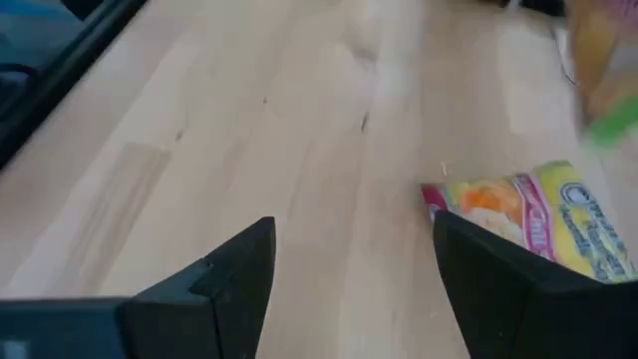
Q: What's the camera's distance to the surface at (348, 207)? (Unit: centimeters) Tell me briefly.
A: The depth of the surface at (348, 207) is 23.7 centimeters.
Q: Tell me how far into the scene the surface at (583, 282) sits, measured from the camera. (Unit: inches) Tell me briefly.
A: Measured from the camera, the surface at (583, 282) is 2.4 inches away.
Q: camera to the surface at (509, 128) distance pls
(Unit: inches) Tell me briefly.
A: The surface at (509, 128) has a depth from the camera of 12.2 inches.
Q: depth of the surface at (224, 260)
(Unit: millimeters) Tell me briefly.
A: The surface at (224, 260) sits 74 millimeters from the camera.
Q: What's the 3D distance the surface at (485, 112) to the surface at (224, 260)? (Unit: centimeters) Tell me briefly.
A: The distance of the surface at (485, 112) from the surface at (224, 260) is about 31.6 centimeters.
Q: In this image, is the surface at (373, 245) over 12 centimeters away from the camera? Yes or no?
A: Yes
